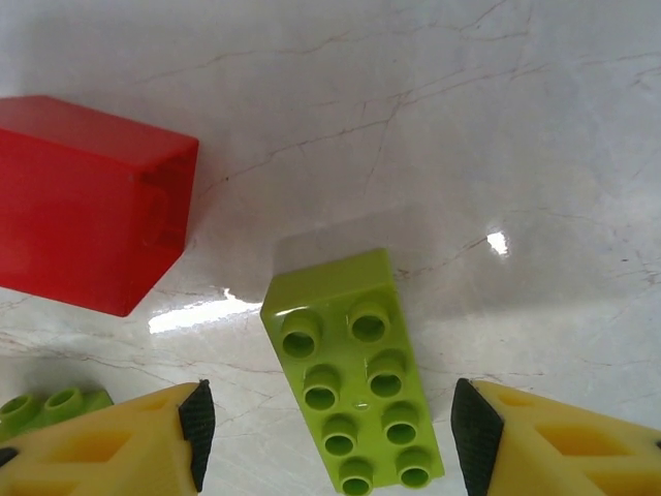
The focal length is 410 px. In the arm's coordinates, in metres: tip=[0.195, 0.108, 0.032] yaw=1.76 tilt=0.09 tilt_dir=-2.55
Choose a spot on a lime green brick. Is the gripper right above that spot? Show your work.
Lime green brick: at (351, 382)
Going straight down, the gripper lands at: (332, 389)
Error right in the picture ~ 0.005 m
Error up in the picture ~ 0.000 m
Picture right, in the arm's axes = (cos(yaw), sin(yaw)) = (cos(1.76), sin(1.76)) = (-0.188, 0.982)
Picture up, in the arm's axes = (-sin(yaw), cos(yaw)) = (-0.982, -0.188)
Move = error right * picture right + error up * picture up = 0.005 * (-0.188, 0.982) + 0.000 * (-0.982, -0.188) = (-0.001, 0.005) m
Target = tip + move = (0.195, 0.108) + (-0.001, 0.005) = (0.194, 0.113) m
Length of the move = sqrt((-0.001)**2 + 0.005**2) = 0.005 m
Lined up (within 0.02 m)? 0.005 < 0.02, so yes
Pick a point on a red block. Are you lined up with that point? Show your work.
Red block: at (88, 202)
Going straight down, the gripper lands at: (332, 389)
Error right in the picture ~ -0.041 m
Error up in the picture ~ 0.050 m
Picture right, in the arm's axes = (cos(yaw), sin(yaw)) = (cos(1.76), sin(1.76)) = (-0.188, 0.982)
Picture up, in the arm's axes = (-sin(yaw), cos(yaw)) = (-0.982, -0.188)
Move = error right * picture right + error up * picture up = -0.041 * (-0.188, 0.982) + 0.050 * (-0.982, -0.188) = (-0.041, -0.050) m
Target = tip + move = (0.195, 0.108) + (-0.041, -0.050) = (0.154, 0.058) m
Length of the move = sqrt((-0.041)**2 + (-0.050)**2) = 0.065 m
Lined up (within 0.02 m)? 0.065 >= 0.02, so no
